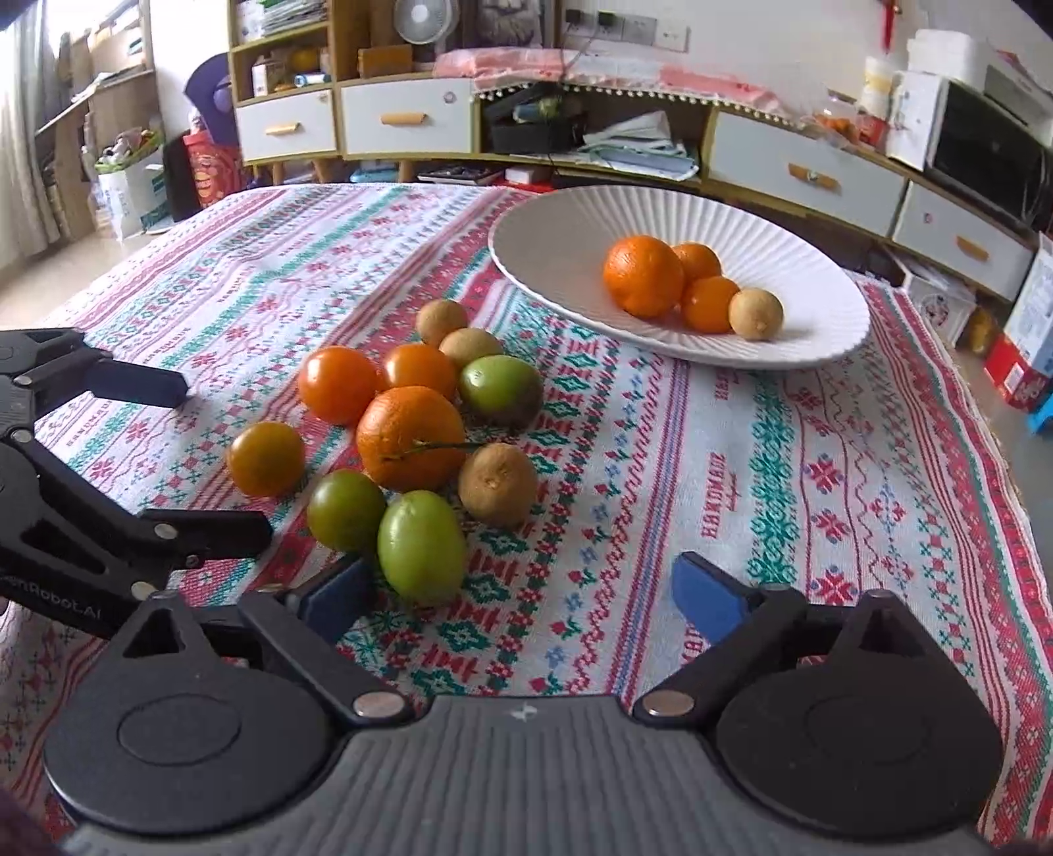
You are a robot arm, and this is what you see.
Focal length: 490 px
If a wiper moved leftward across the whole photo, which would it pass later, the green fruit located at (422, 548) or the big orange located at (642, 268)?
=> the green fruit
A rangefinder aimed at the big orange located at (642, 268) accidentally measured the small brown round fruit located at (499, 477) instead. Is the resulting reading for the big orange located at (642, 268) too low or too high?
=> too low
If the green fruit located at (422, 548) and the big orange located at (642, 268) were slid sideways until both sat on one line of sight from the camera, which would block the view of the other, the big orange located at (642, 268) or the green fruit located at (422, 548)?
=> the green fruit
